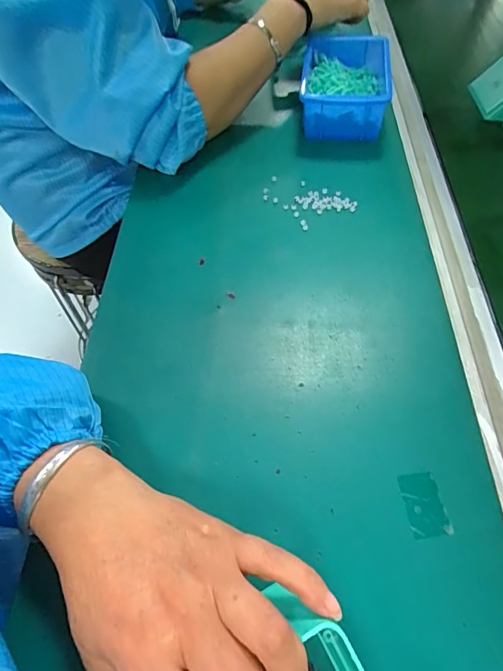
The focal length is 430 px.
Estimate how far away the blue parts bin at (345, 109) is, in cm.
52.3
